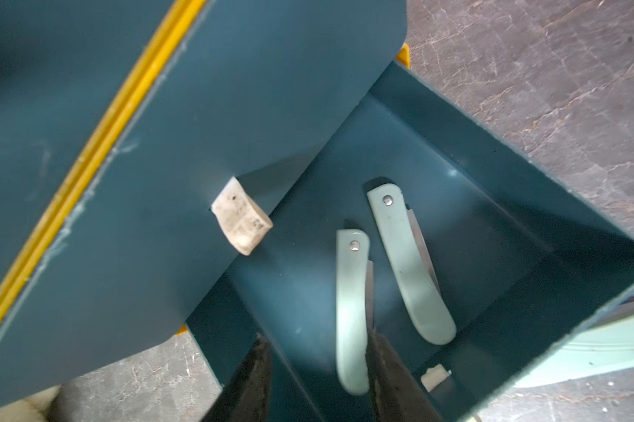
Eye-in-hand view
Is the gap between the fingertips and the drawer near 502,162 smaller than 20 cm?

Yep

